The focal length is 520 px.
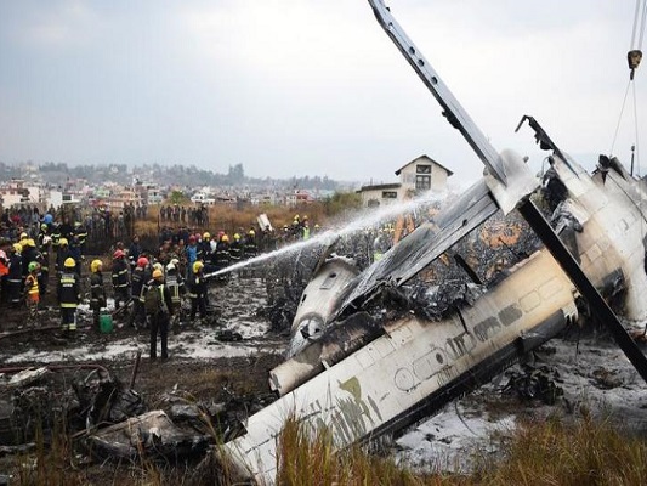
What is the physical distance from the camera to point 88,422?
6989mm

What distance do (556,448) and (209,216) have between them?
40649 mm

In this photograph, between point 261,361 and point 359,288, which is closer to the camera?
point 359,288

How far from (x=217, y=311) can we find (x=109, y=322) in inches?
139

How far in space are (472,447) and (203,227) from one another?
103ft

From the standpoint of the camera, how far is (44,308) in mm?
16162

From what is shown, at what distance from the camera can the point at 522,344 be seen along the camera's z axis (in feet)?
24.9

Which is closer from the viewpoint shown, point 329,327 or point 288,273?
point 329,327

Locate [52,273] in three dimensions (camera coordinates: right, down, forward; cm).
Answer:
(-1142, 131, 2187)

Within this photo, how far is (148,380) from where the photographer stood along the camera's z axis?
32.7 ft

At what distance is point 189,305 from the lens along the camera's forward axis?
16527mm

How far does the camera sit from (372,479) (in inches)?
163

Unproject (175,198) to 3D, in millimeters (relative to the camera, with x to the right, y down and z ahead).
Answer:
(-18023, -5387, 63135)

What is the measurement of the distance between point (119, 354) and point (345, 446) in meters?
7.79

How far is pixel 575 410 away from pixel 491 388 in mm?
1830

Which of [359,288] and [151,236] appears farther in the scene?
[151,236]

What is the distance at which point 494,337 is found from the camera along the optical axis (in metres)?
7.41

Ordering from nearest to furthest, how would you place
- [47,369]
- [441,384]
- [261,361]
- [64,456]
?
[64,456] → [441,384] → [47,369] → [261,361]

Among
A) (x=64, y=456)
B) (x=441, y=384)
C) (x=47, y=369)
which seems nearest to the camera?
(x=64, y=456)

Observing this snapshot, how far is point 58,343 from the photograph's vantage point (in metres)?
12.5

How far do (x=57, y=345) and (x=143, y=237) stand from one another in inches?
703

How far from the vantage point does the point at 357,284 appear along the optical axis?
8.49m

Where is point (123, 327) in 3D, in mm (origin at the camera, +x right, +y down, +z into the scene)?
(-5473, 2306, 14170)
